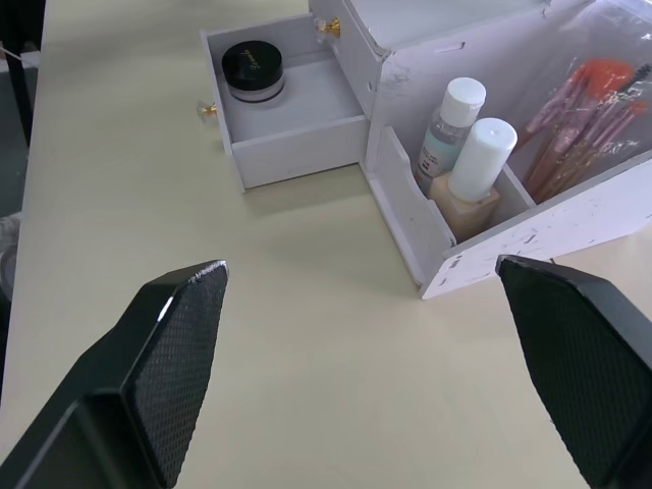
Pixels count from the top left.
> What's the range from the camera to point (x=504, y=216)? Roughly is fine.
Approximately 10 inches.
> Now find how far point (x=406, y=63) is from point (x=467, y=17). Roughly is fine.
Approximately 2 inches.
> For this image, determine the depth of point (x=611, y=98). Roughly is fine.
Approximately 10 inches.
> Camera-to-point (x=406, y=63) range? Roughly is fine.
Approximately 10 inches.
